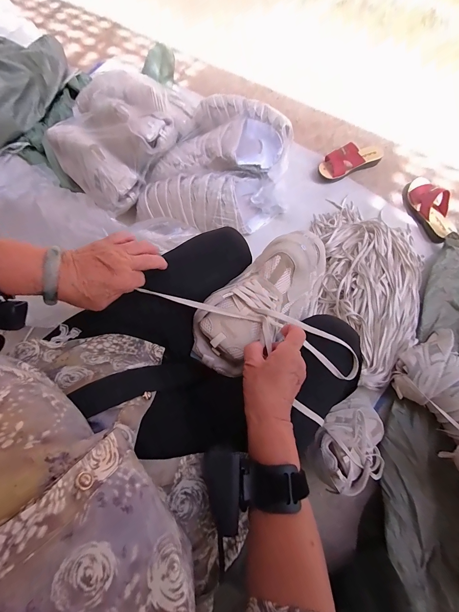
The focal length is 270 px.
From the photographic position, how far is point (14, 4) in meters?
1.315

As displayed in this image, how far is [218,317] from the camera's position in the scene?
1.267 feet

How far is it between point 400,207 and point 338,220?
0.246 metres

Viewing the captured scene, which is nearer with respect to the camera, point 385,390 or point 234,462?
point 234,462

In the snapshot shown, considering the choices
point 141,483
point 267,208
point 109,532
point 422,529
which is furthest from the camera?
point 267,208

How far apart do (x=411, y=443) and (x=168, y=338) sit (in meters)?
0.641

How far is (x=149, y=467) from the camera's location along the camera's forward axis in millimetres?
242

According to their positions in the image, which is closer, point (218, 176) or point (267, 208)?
point (218, 176)

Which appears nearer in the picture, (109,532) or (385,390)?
(109,532)

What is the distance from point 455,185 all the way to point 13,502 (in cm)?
128.9

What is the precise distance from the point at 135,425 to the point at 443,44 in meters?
1.731

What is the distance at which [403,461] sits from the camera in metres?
0.670

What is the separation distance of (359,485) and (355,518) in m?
0.237

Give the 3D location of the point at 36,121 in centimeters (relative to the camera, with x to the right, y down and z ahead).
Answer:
(-74.0, -70.8, 105.5)

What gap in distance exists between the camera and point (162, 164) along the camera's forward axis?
2.733 feet

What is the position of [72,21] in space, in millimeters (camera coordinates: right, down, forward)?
(-732, -1329, 1282)

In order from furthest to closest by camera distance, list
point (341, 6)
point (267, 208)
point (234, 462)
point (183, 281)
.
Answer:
point (341, 6) > point (267, 208) > point (183, 281) > point (234, 462)

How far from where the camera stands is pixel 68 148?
821mm

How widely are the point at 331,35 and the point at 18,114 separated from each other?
1.378 metres

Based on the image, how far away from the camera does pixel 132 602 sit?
5.85 inches

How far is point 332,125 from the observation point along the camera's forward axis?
1.002m

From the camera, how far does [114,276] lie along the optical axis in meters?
0.318

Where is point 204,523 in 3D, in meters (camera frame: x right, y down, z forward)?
(-0.024, 0.214, 0.271)
